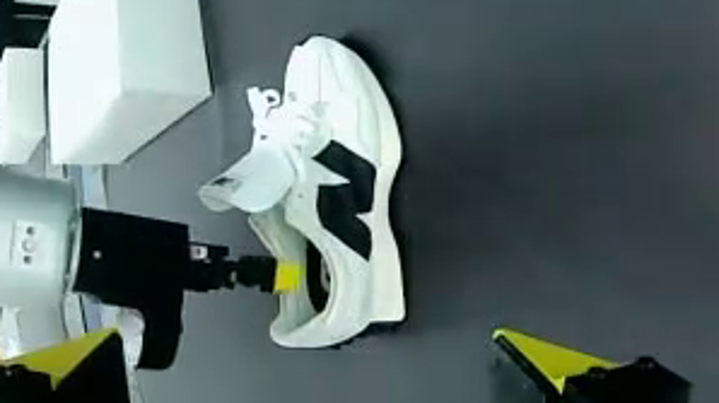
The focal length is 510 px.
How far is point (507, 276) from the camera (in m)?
0.382
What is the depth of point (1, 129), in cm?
155.0
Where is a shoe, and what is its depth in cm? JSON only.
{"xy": [312, 182], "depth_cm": 43.0}
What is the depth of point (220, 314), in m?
0.698
